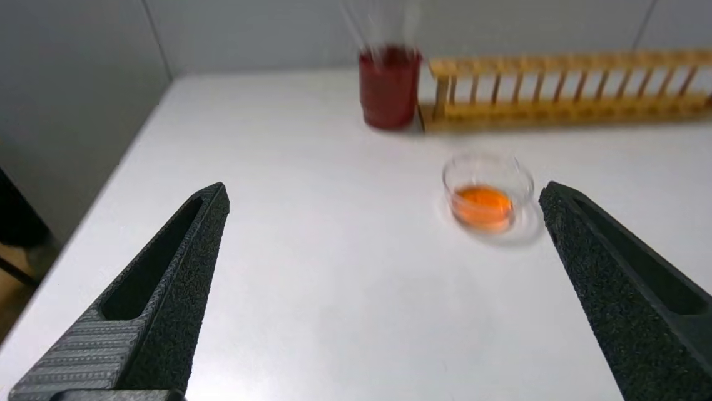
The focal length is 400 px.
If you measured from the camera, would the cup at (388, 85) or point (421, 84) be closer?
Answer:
Pretty sure it's the cup at (388, 85).
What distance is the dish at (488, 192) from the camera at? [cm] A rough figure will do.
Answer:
About 44 cm from the camera.
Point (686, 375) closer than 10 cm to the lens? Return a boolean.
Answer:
True
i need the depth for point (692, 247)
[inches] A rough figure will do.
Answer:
Close to 15 in.
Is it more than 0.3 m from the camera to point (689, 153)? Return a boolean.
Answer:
True
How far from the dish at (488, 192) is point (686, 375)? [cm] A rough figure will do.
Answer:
Approximately 38 cm.
